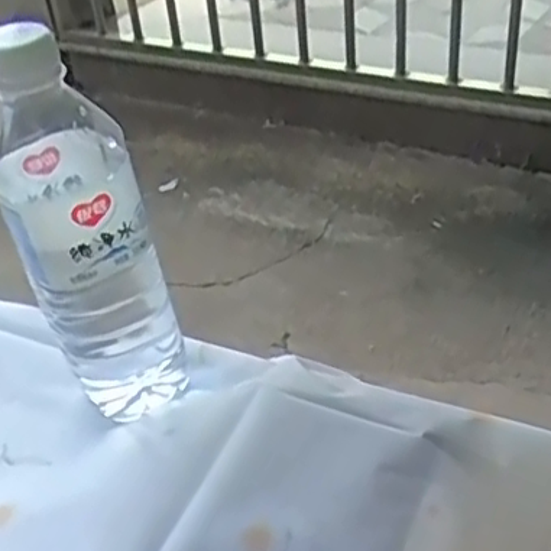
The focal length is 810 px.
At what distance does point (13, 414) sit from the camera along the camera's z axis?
0.48 metres

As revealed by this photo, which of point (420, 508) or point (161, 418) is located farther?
point (161, 418)

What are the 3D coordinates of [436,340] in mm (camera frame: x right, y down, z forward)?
(258, 105, 1286)

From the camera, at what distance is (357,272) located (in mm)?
1450

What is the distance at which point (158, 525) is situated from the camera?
386mm

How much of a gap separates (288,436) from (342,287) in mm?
1017

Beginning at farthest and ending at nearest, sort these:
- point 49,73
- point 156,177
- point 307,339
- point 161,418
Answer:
point 156,177 > point 307,339 > point 161,418 > point 49,73

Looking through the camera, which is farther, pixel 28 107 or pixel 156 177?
pixel 156 177

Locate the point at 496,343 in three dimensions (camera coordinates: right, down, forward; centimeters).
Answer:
(35.8, 11.0, 128.7)

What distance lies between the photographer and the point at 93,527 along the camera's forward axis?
1.294 feet

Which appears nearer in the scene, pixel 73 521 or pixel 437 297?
pixel 73 521

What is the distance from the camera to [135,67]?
214.3cm

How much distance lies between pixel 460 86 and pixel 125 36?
0.94 metres

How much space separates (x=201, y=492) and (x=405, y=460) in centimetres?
10.3

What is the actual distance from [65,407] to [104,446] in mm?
45

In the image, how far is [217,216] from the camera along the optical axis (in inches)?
66.90

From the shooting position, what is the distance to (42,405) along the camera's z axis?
18.99 inches

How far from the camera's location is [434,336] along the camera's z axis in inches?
50.93

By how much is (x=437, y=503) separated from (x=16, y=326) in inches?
11.83

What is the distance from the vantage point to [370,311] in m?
1.36

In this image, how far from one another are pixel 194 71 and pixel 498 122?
745 millimetres

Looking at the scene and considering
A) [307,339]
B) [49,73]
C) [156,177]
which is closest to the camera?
[49,73]

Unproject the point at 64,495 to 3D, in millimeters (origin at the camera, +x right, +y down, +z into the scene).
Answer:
(-109, 114, 418)
